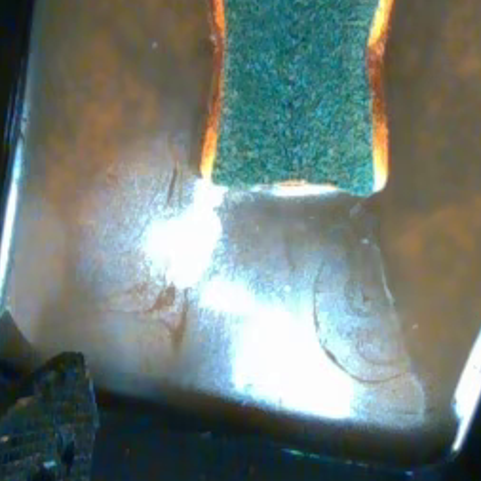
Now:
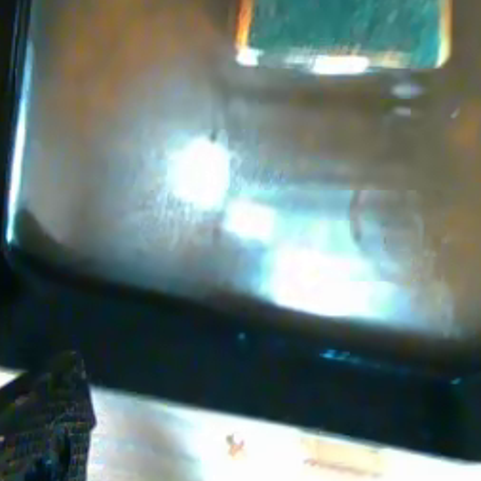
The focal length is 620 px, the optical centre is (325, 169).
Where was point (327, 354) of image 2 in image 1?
[290, 450]
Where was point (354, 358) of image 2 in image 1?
[315, 454]
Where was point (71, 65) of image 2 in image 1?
[51, 188]
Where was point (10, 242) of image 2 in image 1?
out of view
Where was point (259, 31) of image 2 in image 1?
[223, 166]
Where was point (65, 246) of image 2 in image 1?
[41, 351]
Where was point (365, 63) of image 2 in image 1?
[314, 189]
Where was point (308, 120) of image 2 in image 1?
[267, 233]
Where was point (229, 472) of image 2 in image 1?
out of view
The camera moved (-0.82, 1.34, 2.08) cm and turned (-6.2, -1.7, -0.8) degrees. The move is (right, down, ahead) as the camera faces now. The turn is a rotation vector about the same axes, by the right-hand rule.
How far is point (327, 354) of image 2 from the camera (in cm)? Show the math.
Match in image 1: (290, 450)
Lens distortion: small
Corrected for the turn = (290, 450) rotated by (6.2, 1.7, 0.8) degrees = (306, 372)
Parallax in x = 306 - 327 = -21 px
Pixels from centre = 306 - 325 = -19 px
Depth = (focal length · move right - pixels from centre · move ahead) / parallax = (620 · (-0.82) - (-19) · 2.08) / (-21) = (-508.4 - (-39.52)) / (-21) = -468.88 / (-21) = 22.3 cm
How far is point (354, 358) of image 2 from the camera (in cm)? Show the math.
Match in image 1: (315, 454)
Lens distortion: small
Corrected for the turn = (315, 454) rotated by (6.2, 1.7, 0.8) degrees = (330, 376)
Parallax in x = 330 - 354 = -24 px
Pixels from centre = 330 - 325 = 5 px
Depth = (focal length · move right - pixels from centre · move ahead) / parallax = (620 · (-0.82) - 5 · 2.08) / (-24) = (-508.4 - 10.4) / (-24) = -518.8 / (-24) = 21.6 cm
